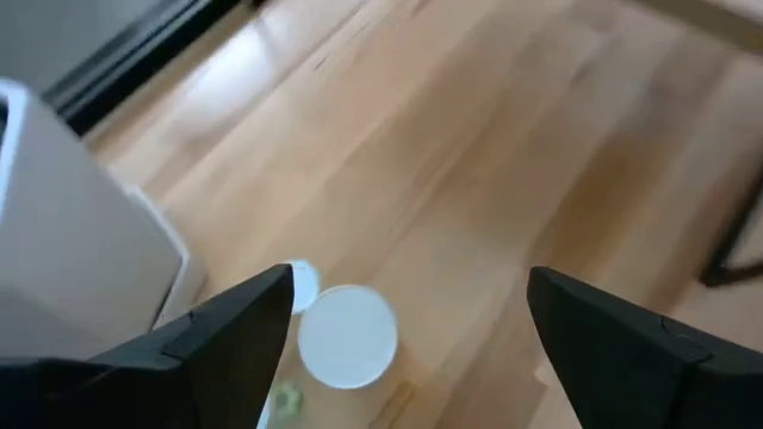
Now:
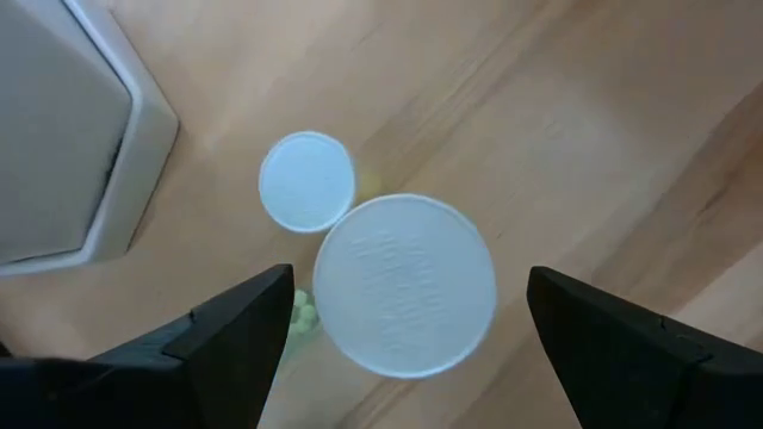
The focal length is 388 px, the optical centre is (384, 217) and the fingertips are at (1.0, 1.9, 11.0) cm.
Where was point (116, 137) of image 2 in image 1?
[169, 281]
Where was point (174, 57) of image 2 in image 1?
[206, 234]
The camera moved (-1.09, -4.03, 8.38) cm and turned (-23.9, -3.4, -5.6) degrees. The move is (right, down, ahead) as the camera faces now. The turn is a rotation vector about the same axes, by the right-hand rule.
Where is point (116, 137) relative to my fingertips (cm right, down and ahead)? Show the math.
Match in image 1: (169, 281)
Lens distortion: small
With the camera's turn undone = (169, 281) rotated by (23.9, 3.4, 5.6) degrees = (195, 97)
Parallax in x = 195 - 116 = 79 px
Pixels from centre = 195 - 384 = -189 px
Depth = (focal length × move right - pixels from centre × move ahead) / parallax = (388 × (-1.09) - (-189) × 8.38) / 79 = (-422.92 - (-1583.82)) / 79 = 1160.9 / 79 = 14.7 cm
Right of the camera ≈ -10.3 cm
Down from the camera ≈ -3.1 cm
From the fingertips = (right, down, depth) - fingertips = (-10.3, -3.1, 14.7) - (1.0, 1.9, 11.0) = (-11.3, -5.0, 3.7) cm
Between the fingers? no
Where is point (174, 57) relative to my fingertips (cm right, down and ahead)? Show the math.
Match in image 1: (206, 234)
Lens distortion: small
With the camera's turn undone = (206, 234) rotated by (23.9, 3.4, 5.6) degrees = (228, 49)
Parallax in x = 228 - 174 = 54 px
Pixels from centre = 228 - 384 = -156 px
Depth = (focal length × move right - pixels from centre × move ahead) / parallax = (388 × (-1.09) - (-156) × 8.38) / 54 = (-422.92 - (-1307.28)) / 54 = 884.36 / 54 = 16.4 cm
Right of the camera ≈ -9.0 cm
Down from the camera ≈ -6.9 cm
From the fingertips = (right, down, depth) - fingertips = (-9.0, -6.9, 16.4) - (1.0, 1.9, 11.0) = (-10.0, -8.8, 5.4) cm
Between the fingers? no
